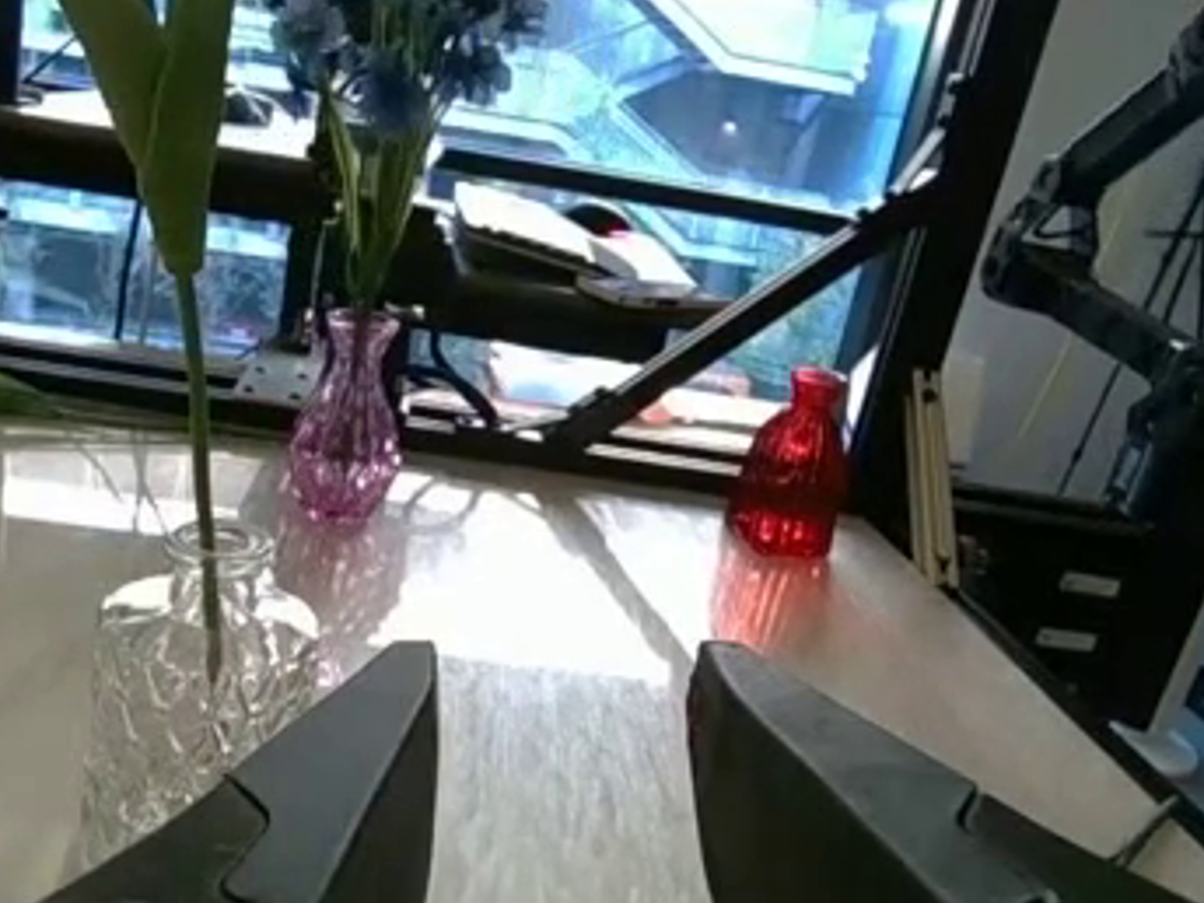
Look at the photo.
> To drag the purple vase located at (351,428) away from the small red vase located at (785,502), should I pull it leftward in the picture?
yes
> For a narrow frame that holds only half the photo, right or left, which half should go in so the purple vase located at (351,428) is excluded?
right
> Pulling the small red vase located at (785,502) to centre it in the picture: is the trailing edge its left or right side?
right
